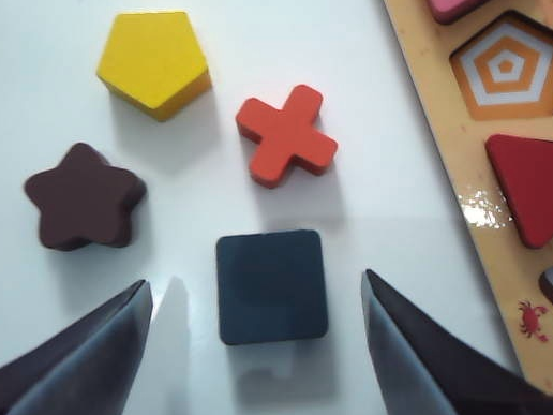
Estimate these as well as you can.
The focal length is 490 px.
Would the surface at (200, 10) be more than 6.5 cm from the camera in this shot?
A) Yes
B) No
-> A)
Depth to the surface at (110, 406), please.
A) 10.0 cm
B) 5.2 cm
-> A)
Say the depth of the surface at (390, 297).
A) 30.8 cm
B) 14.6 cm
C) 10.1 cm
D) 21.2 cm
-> C)
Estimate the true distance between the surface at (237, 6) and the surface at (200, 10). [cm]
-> 1.2 cm
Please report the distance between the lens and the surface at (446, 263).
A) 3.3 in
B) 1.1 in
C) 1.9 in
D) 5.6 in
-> D)
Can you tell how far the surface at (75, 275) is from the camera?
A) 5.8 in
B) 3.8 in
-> A)
